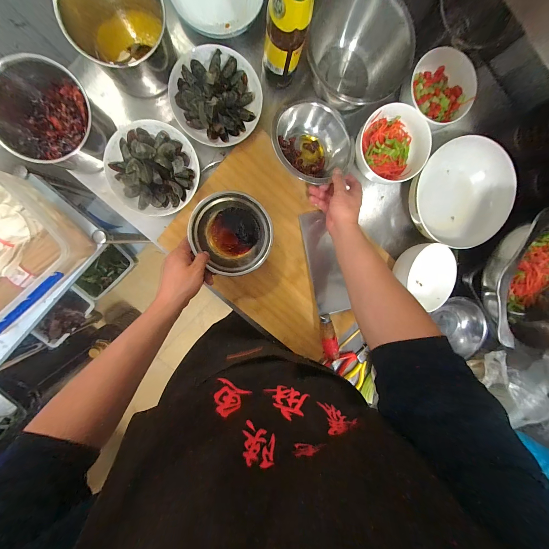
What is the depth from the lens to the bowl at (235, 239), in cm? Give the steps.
Opposite edges: (186, 233), (273, 233)
Actual size across the line of sight ~ 16.5 cm
Size in pixels = 273 - 186 = 87 px
Focal length ~ 240 px
Depth = focal length * actual size / size in pixels = 240 * 16.5 / 87 = 45.5 cm
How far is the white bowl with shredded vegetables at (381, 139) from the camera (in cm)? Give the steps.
Opposite edges: (394, 102), (394, 183)
Actual size across the line of sight ~ 17.2 cm
Size in pixels = 183 - 102 = 81 px
Depth = focal length * actual size / size in pixels = 240 * 17.2 / 81 = 51.0 cm
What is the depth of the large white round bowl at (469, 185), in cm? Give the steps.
Opposite edges: (464, 135), (464, 249)
Actual size across the line of sight ~ 26.0 cm
Size in pixels = 249 - 135 = 114 px
Depth = focal length * actual size / size in pixels = 240 * 26.0 / 114 = 54.7 cm
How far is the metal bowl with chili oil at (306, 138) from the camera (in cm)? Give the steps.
Opposite edges: (311, 101), (311, 184)
Actual size across the line of sight ~ 16.9 cm
Size in pixels = 184 - 101 = 83 px
Depth = focal length * actual size / size in pixels = 240 * 16.9 / 83 = 48.9 cm
